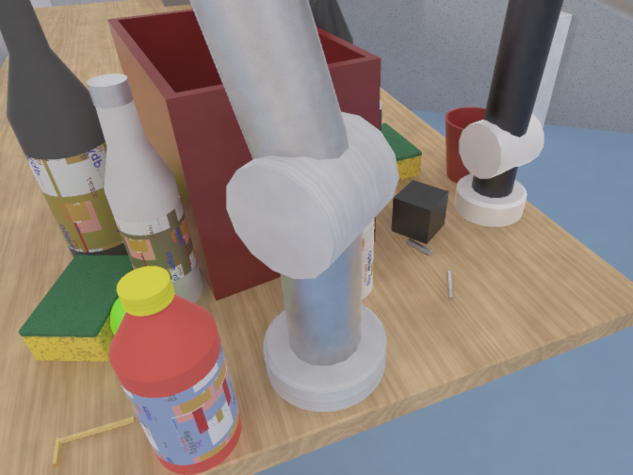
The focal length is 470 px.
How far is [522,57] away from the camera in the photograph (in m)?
0.473

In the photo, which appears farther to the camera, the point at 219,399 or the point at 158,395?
the point at 219,399

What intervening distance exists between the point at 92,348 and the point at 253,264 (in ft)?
0.545

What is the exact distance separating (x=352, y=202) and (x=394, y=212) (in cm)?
29.3

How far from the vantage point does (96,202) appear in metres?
0.495

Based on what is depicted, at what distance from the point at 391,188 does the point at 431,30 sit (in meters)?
2.615

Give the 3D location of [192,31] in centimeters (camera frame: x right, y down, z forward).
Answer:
(-16.1, -26.9, 63.4)

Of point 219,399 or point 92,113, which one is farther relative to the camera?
point 92,113

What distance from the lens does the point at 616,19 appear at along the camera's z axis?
2282 mm

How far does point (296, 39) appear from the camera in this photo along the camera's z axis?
261mm

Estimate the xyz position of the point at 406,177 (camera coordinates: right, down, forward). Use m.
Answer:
(0.133, -0.088, 0.690)

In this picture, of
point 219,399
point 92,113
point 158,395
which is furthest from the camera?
point 92,113

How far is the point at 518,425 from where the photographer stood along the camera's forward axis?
1.238 meters

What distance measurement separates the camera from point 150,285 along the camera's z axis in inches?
11.41

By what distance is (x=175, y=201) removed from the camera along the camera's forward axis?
1.467ft

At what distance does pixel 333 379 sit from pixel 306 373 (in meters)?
0.023

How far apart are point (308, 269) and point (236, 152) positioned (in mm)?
170

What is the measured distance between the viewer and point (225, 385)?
34.5 cm

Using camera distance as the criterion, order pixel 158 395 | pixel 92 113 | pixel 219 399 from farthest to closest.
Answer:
pixel 92 113
pixel 219 399
pixel 158 395

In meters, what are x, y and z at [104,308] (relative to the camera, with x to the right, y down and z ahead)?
(-0.196, 0.066, 0.455)

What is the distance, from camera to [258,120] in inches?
10.94

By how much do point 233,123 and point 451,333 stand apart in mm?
283
